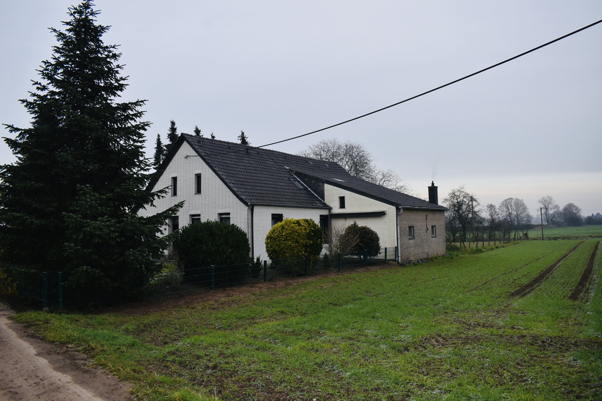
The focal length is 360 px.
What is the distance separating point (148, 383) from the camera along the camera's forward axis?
5.05m

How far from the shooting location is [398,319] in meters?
8.61

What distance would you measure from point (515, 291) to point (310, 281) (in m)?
7.37

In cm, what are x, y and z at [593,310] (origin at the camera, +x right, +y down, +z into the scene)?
(766, 288, 938)

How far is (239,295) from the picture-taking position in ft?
38.9

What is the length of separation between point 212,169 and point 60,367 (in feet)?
44.1

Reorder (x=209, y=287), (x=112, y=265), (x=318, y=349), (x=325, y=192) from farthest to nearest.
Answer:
(x=325, y=192) > (x=209, y=287) > (x=112, y=265) > (x=318, y=349)

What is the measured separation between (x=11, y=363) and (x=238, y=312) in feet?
16.4

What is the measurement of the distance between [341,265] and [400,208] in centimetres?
495

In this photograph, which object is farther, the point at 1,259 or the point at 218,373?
the point at 1,259

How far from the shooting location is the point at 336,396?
4723mm

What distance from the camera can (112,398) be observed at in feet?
15.3

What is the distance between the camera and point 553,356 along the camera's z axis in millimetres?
6047

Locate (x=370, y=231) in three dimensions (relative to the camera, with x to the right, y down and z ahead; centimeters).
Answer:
(385, 172, 1989)

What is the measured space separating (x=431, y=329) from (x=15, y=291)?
470 inches

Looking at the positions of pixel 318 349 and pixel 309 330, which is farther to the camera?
pixel 309 330

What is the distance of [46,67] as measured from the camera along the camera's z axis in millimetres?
10273

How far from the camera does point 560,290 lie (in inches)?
493

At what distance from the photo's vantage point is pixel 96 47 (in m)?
10.6

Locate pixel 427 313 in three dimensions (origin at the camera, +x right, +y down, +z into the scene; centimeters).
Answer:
(323, 290, 917)

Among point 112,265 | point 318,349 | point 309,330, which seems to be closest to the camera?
point 318,349

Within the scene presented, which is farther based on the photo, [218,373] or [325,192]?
[325,192]

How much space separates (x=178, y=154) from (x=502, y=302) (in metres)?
17.4
